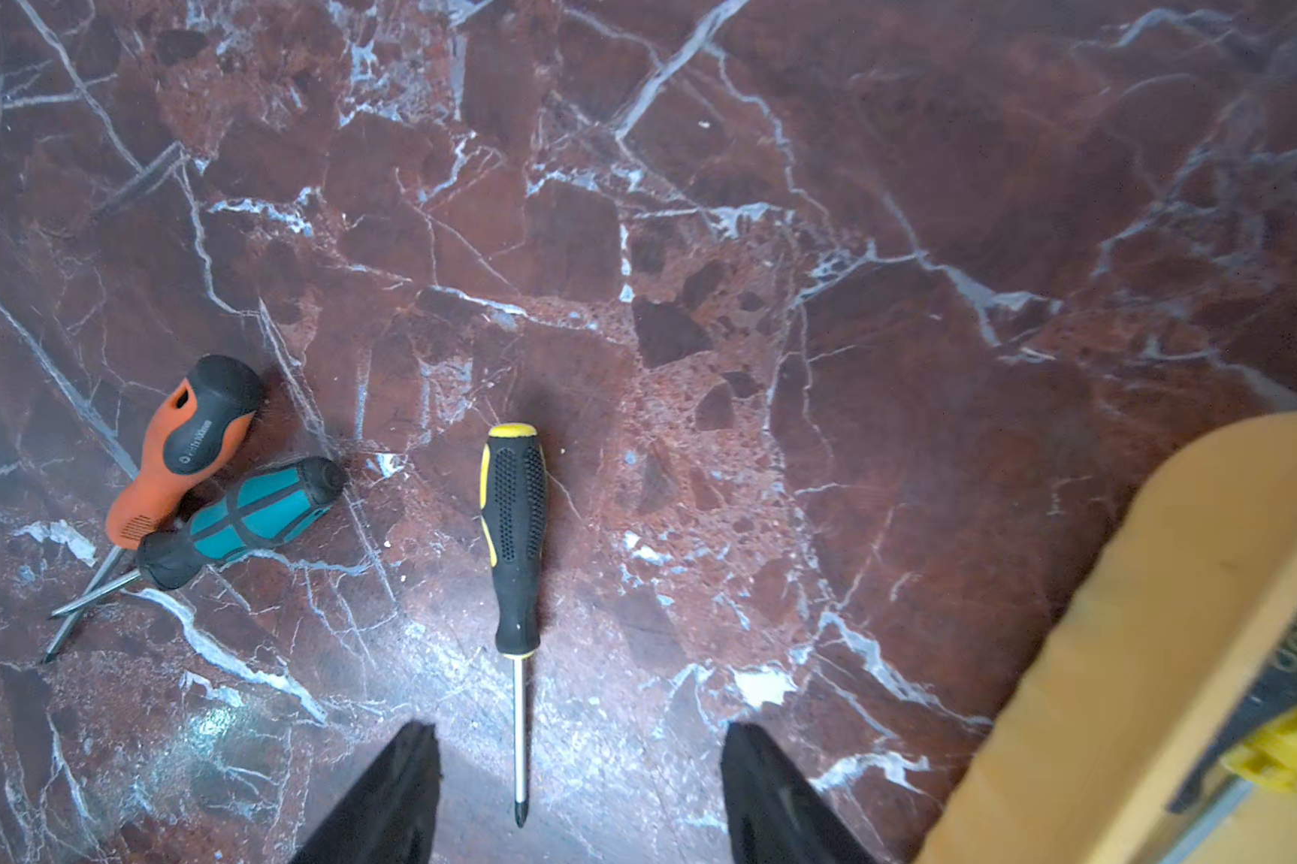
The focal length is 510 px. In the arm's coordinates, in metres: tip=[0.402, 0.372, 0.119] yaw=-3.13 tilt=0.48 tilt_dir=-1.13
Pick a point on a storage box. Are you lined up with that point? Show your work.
Storage box: pixel (1122, 663)
Going straight down, the gripper lands at: (640, 583)
Error right in the picture ~ 0.131 m
Error up in the picture ~ -0.002 m
Picture right, in the arm's axes = (cos(yaw), sin(yaw)) = (cos(-3.13), sin(-3.13)) = (-1.000, -0.012)
Picture up, in the arm's axes = (-sin(yaw), cos(yaw)) = (0.012, -1.000)
Move = error right * picture right + error up * picture up = 0.131 * (-1.000, -0.012) + (-0.002) * (0.012, -1.000) = (-0.131, 0.000) m
Goal = tip + move = (0.402, 0.372) + (-0.131, 0.000) = (0.271, 0.372) m
Distance to move = sqrt((-0.131)**2 + 0.000**2) = 0.131 m
Lined up (within 0.02 m)? 0.131 >= 0.02, so no
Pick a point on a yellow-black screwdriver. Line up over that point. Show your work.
Yellow-black screwdriver: pixel (515, 539)
Going straight down, the gripper lands at: (640, 583)
Error right in the picture ~ -0.043 m
Error up in the picture ~ 0.018 m
Picture right, in the arm's axes = (cos(yaw), sin(yaw)) = (cos(-3.13), sin(-3.13)) = (-1.000, -0.012)
Picture up, in the arm's axes = (-sin(yaw), cos(yaw)) = (0.012, -1.000)
Move = error right * picture right + error up * picture up = -0.043 * (-1.000, -0.012) + 0.018 * (0.012, -1.000) = (0.043, -0.017) m
Goal = tip + move = (0.402, 0.372) + (0.043, -0.017) = (0.445, 0.355) m
Distance to move = sqrt(0.043**2 + (-0.017)**2) = 0.046 m
Lined up already (within 0.02 m)? 0.046 >= 0.02, so no
